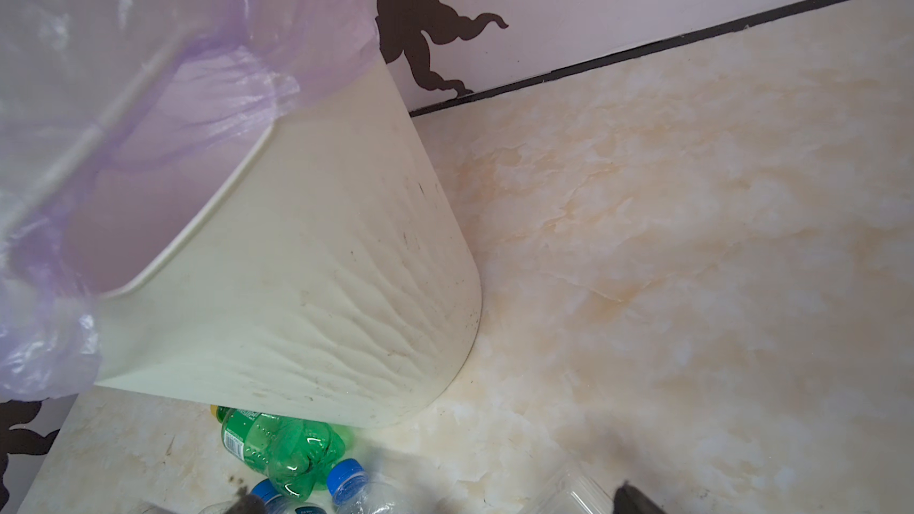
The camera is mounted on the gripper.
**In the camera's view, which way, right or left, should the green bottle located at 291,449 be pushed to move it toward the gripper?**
right

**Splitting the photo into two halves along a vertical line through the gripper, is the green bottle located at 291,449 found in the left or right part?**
left

